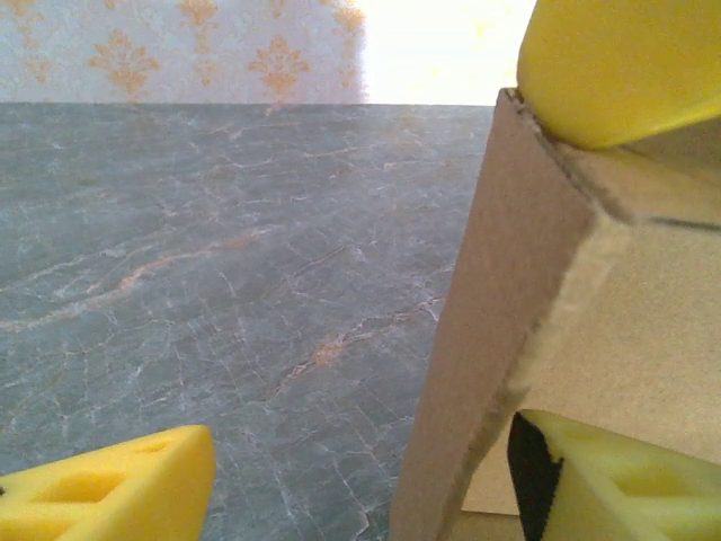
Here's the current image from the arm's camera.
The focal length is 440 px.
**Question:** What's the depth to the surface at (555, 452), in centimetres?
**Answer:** 7.5 cm

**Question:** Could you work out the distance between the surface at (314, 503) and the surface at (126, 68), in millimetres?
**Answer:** 426 mm

